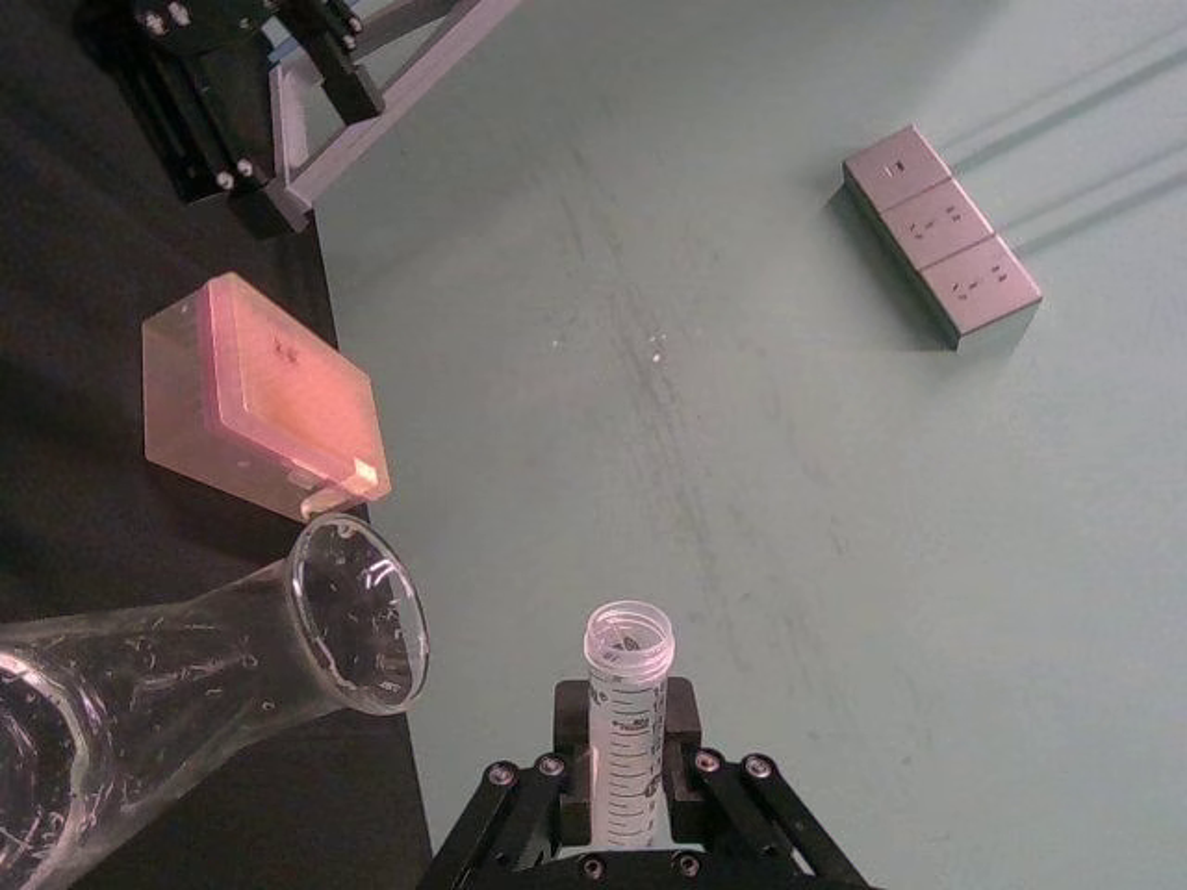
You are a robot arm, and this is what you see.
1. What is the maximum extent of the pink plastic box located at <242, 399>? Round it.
~13 cm
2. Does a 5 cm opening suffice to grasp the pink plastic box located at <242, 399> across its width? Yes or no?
no
